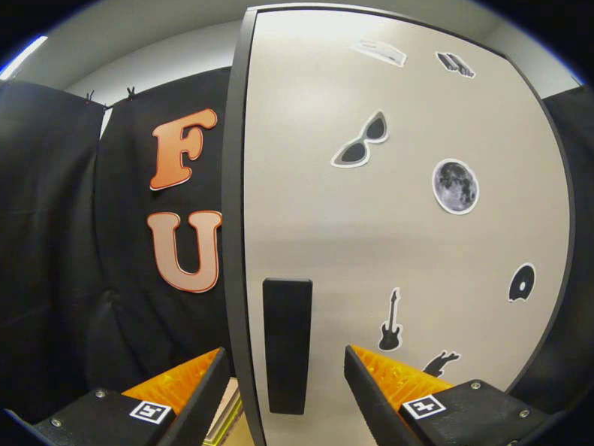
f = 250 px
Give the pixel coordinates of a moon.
(455, 186)
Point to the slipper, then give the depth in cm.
not in frame
